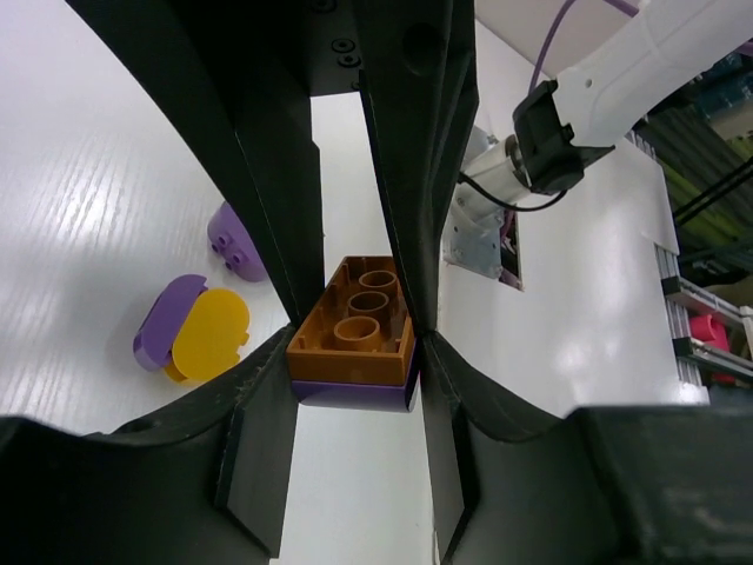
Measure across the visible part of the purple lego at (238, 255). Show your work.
True size ≈ 5.5 cm
Opposite edges: (214, 215), (253, 280)
Size in pixels = √((253 - 214)² + (280 - 215)²) = 76 px
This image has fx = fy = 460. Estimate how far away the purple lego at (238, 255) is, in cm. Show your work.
Depth = focal length × true size / size in pixels = 460 × 5.5 / 76 = 33.3 cm
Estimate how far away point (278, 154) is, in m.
0.126
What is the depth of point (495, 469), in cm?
5.3
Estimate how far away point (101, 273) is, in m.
0.293
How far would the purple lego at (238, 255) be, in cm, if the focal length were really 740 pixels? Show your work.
Depth = focal length × true size / size in pixels = 740 × 5.5 / 76 = 53.6 cm
